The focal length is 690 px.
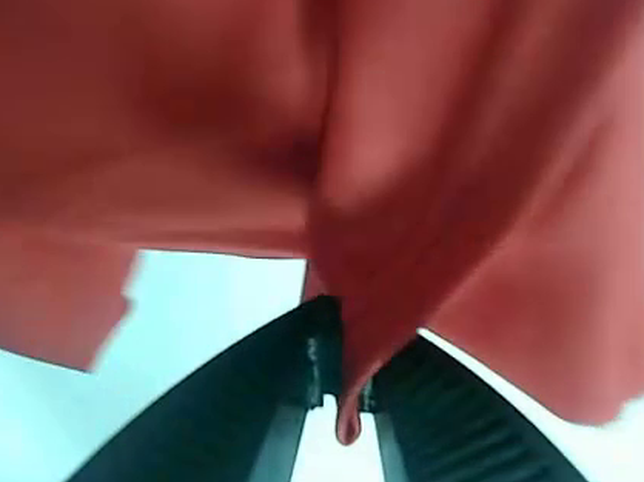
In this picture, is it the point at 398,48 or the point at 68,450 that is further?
the point at 68,450

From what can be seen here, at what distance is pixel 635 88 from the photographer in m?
0.118

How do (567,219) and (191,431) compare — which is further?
(567,219)

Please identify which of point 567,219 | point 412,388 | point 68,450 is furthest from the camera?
point 68,450

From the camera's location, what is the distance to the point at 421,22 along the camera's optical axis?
4.41 inches

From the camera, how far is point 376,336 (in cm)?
12.4

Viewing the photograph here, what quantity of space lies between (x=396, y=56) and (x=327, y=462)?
141 millimetres

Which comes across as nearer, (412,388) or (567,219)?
(412,388)

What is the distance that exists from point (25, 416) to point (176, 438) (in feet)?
0.484

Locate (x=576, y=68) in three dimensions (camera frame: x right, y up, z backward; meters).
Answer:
(0.042, 0.028, -0.111)

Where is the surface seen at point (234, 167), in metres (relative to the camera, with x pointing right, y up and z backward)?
(-0.017, 0.015, -0.138)

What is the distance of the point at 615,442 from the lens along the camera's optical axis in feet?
0.616

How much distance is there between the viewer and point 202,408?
0.102m

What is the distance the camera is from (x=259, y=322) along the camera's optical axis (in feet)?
0.595

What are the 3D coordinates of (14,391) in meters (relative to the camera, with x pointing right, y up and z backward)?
(-0.090, -0.044, -0.216)

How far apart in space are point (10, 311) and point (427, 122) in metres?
0.100

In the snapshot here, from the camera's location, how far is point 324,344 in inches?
4.89

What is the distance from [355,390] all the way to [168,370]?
91 millimetres

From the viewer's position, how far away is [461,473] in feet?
0.290

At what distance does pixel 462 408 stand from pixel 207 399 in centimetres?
3.8

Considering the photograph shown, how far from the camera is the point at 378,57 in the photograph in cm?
11.6

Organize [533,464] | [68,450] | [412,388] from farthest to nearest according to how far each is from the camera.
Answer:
[68,450] > [412,388] > [533,464]

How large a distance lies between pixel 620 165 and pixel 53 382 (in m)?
0.167
